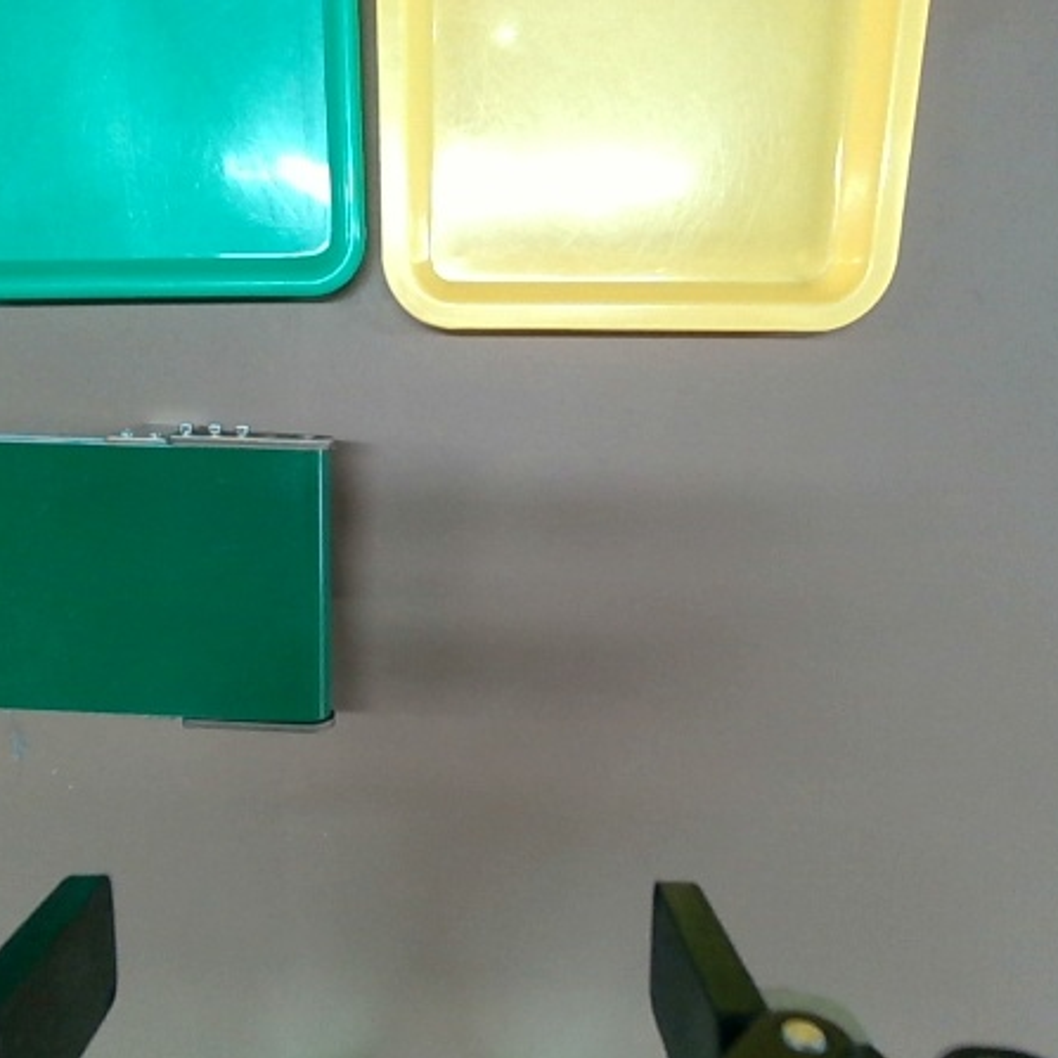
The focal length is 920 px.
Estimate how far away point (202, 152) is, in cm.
48.9
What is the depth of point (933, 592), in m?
0.54
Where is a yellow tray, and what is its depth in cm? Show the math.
Pixel: (640, 164)
Endpoints: (382, 165), (907, 165)
Apparent size = 907 - 382 = 525 px
Physical size ≈ 26.6 cm
Distance from the camera = focal length · physical size / apparent size = 920 · 26.6 / 525 = 46.6 cm
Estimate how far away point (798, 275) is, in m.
0.49
